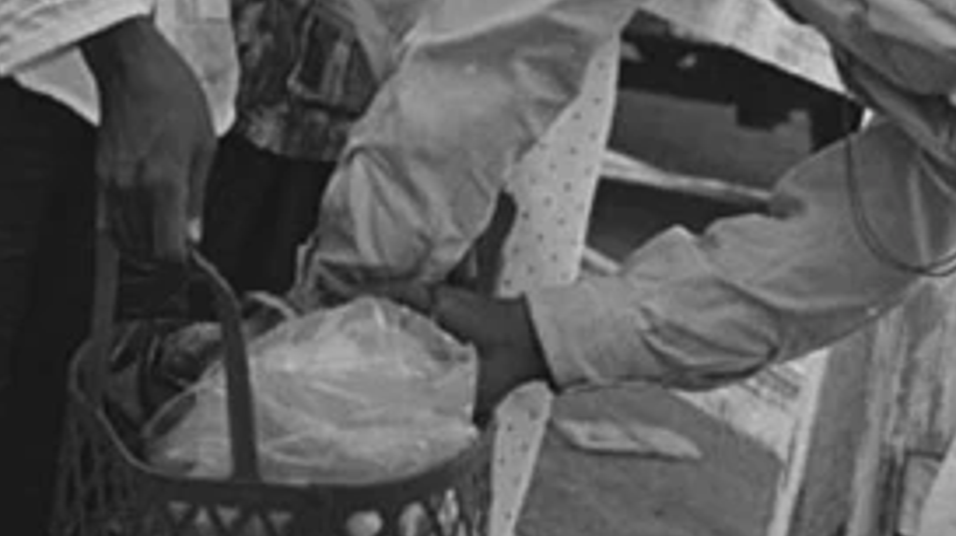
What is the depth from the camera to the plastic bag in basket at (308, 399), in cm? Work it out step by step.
Edge pixels: (152, 438), (475, 438)
True size across the line of sight ≈ 27.7 cm
Size in the image = 475 - 152 = 323 px
Focal length ≈ 4090 px
Distance from the camera = focal length × true size / size in the image = 4090 × 27.7 / 323 = 350.8 cm
